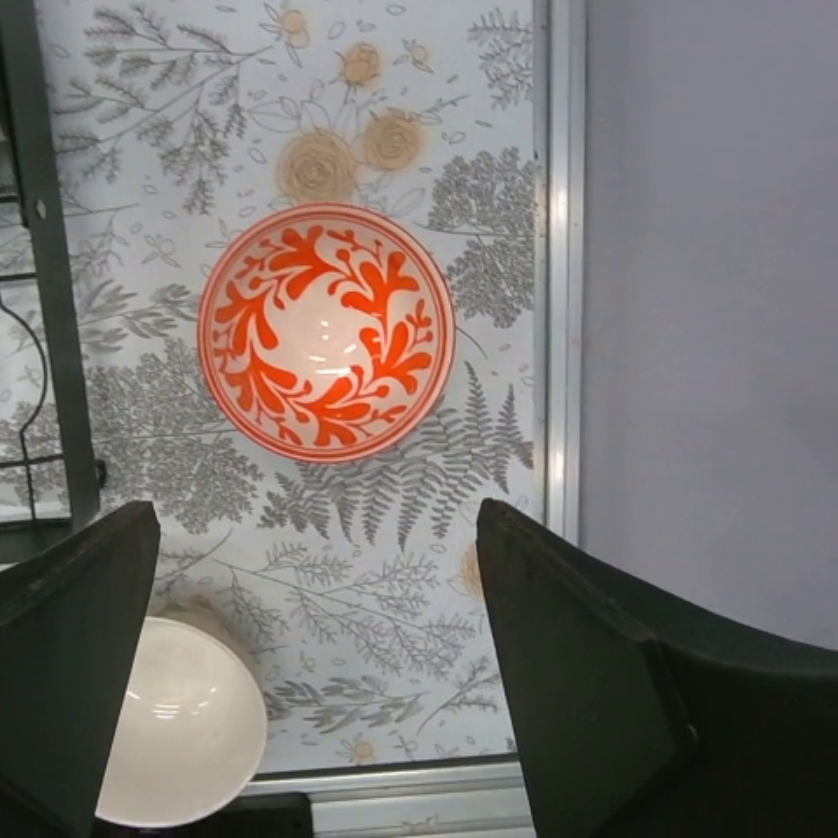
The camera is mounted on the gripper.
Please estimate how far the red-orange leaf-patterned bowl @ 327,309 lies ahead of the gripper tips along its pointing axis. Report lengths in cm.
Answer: 18.6 centimetres
